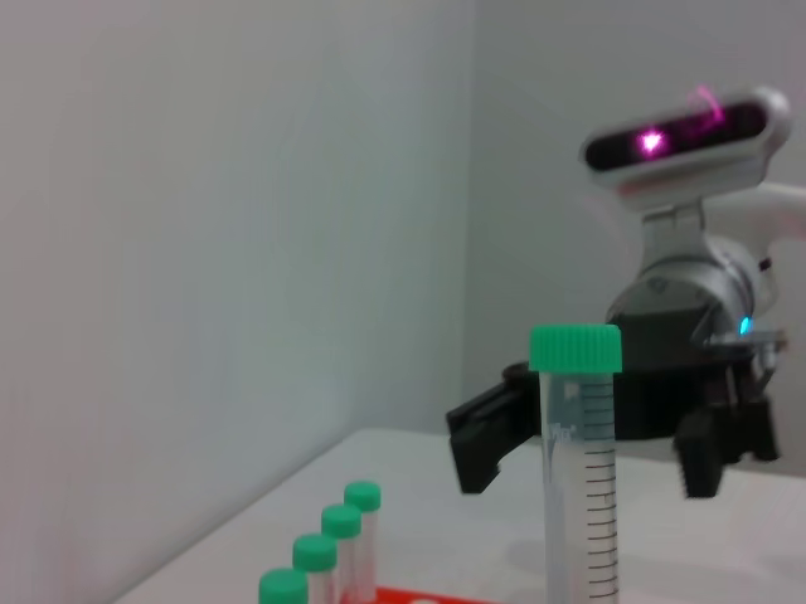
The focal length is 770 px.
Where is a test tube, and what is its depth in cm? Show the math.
Pixel: (315, 550)
Edges: (296, 569), (335, 569)
Apparent span = 335 - 296 = 39 px
True span ≈ 1.9 cm
Depth = focal length * true span / apparent span = 770 * 1.9 / 39 = 37.5 cm
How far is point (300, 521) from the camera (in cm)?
63.5
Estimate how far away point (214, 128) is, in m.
0.59
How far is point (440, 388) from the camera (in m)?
1.11
